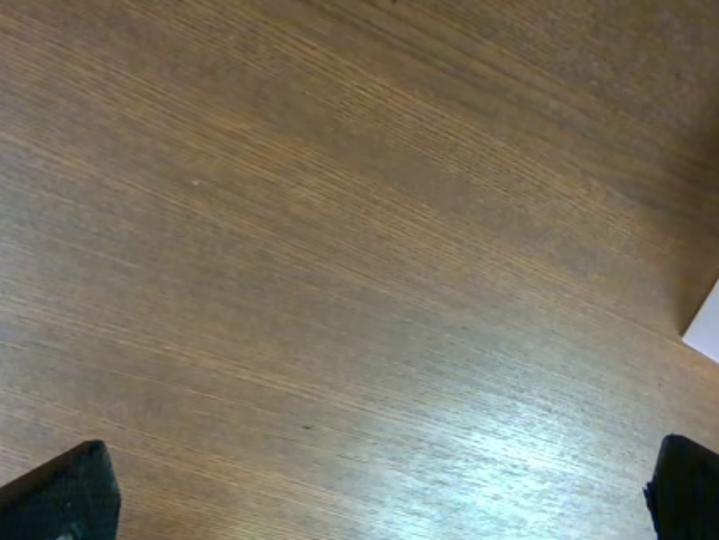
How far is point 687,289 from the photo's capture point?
0.32m

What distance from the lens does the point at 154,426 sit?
294 mm

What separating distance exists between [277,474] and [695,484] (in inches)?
10.43

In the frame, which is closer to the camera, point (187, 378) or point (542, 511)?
point (187, 378)

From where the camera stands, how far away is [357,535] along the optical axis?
33.3cm

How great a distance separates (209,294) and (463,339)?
137mm

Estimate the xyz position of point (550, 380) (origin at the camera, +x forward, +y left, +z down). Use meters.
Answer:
(0.321, -0.113, 0.065)

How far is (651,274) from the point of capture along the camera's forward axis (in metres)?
0.31

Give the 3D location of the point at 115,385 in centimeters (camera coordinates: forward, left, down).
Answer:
(28.5, 12.2, 5.8)

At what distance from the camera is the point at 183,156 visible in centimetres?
25.7

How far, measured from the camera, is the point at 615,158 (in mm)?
286

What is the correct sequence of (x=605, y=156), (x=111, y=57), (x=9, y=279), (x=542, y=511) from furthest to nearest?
(x=542, y=511) > (x=605, y=156) > (x=9, y=279) > (x=111, y=57)

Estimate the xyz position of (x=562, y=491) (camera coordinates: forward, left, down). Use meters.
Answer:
(0.346, -0.130, 0.142)

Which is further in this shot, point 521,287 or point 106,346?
point 521,287

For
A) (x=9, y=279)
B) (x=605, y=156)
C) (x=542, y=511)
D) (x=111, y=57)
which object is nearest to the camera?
(x=111, y=57)

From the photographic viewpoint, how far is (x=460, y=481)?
0.33m

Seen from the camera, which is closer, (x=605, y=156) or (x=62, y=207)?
(x=62, y=207)

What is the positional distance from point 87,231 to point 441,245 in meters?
0.17

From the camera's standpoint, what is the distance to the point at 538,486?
342mm

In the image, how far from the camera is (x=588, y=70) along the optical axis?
271 mm

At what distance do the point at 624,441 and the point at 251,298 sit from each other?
24.9cm

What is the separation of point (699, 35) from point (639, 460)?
0.26 m

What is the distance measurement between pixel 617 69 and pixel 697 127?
0.06m
